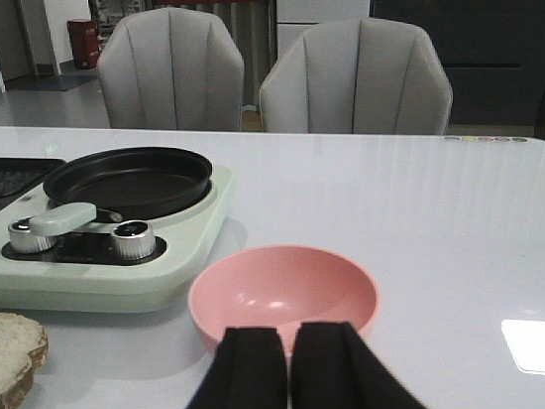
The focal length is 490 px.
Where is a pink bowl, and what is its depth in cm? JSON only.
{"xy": [280, 287], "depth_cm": 39.6}
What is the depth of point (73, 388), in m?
0.341
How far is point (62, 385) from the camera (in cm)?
34.4
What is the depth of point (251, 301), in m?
0.388
